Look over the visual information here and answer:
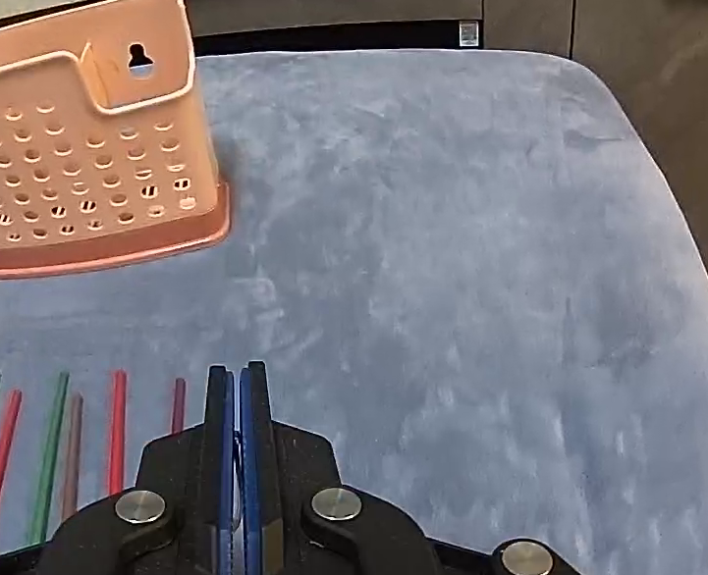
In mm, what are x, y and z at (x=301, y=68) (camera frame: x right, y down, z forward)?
(-42, -193, 513)

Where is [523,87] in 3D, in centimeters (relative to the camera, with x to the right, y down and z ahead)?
(14.5, -16.0, 47.3)

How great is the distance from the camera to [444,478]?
26.2cm

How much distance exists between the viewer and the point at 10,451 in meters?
0.270

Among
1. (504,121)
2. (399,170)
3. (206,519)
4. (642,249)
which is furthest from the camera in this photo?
(504,121)

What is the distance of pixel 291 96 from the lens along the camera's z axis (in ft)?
1.577

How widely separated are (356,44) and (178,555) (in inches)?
29.25

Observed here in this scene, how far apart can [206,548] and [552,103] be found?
0.455 m

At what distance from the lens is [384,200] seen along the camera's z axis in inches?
15.19

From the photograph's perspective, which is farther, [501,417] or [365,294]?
[365,294]

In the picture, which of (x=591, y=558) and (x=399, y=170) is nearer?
(x=591, y=558)

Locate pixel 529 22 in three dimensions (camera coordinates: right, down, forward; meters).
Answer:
(0.234, -0.325, 0.697)

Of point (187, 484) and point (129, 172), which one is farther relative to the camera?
point (129, 172)

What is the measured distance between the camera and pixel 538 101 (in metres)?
0.456

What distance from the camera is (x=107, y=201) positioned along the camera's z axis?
1.074ft

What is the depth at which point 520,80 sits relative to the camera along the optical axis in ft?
1.577

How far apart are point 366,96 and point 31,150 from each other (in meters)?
0.272

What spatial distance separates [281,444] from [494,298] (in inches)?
9.65

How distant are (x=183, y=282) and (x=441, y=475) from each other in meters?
0.186

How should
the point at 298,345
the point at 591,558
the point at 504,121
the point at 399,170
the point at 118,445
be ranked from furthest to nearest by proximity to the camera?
1. the point at 504,121
2. the point at 399,170
3. the point at 298,345
4. the point at 118,445
5. the point at 591,558

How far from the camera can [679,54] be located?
0.706 m

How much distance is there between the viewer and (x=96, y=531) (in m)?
0.071

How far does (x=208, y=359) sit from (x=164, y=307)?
0.157 feet
